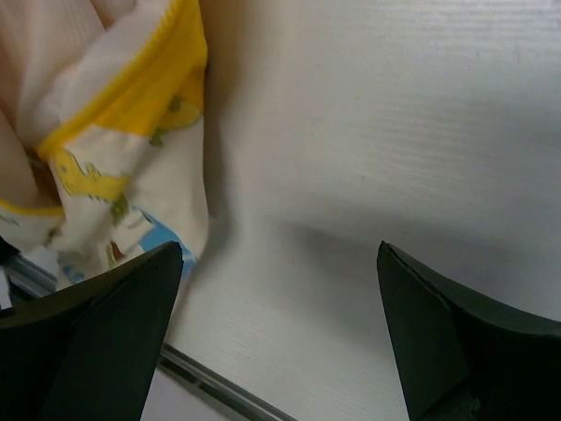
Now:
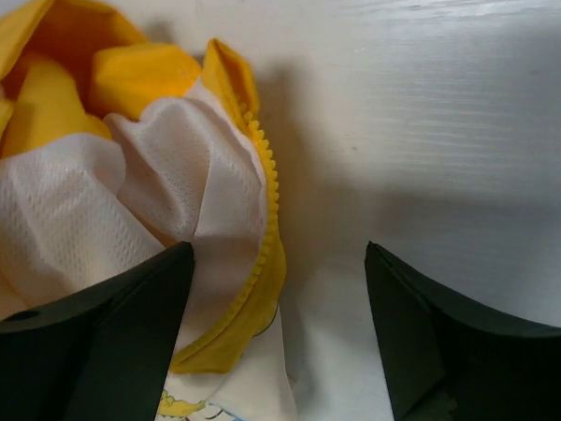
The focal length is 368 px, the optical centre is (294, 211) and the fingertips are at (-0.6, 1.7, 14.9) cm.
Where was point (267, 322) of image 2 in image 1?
[189, 123]
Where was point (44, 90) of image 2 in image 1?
out of view
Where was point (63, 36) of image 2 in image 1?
out of view
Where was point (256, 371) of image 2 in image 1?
[174, 168]
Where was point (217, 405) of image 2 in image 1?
[138, 208]
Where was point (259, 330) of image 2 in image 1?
[180, 125]
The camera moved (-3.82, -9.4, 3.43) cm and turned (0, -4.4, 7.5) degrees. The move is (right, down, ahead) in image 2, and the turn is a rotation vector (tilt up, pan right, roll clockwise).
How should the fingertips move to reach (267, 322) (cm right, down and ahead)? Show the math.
In image 1: (189, 123)
Lens distortion: small
Corrected for the turn = (189, 123) rotated by (0, 4.4, -7.5) degrees = (209, 137)
Disparity in y = 137 − 322 = -185 px
Pixels from centre = 137 − 211 = -74 px
Depth = (focal length × move down − pixels from centre × move ahead) ÷ disparity = (368 × (-9.4) − (-74) × 3.43) ÷ (-185) = (-3459.2 − (-253.82)) ÷ (-185) = -3205.38 ÷ (-185) = 17.3 cm
Right of the camera = (x − centre x) × depth ÷ focal length = (267 − 294) × 17.3 ÷ 368 = -1.3 cm
Down from the camera = (y − centre y) × depth ÷ focal length = (322 − 211) × 17.3 ÷ 368 = 5.2 cm
From the fingertips = (right, down, depth) − fingertips = (-1.3, 5.2, 17.3) − (-0.6, 1.7, 14.9) = (-0.7, 3.5, 2.4) cm
Is that point where the fingertips would close? no
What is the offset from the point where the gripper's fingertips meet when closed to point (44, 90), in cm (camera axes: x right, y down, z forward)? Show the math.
In image 1: out of view, so can't triangulate
Depth by eye ≈ 13.0 cm
Right of the camera ≈ -9.0 cm
Down from the camera ≈ -4.4 cm
From the fingertips = (right, down, depth) − fingertips = (-9.0, -4.4, 13.0) − (-0.6, 1.7, 14.9) = (-8.4, -6.1, -1.9) cm
Is that point where the fingertips would close? no
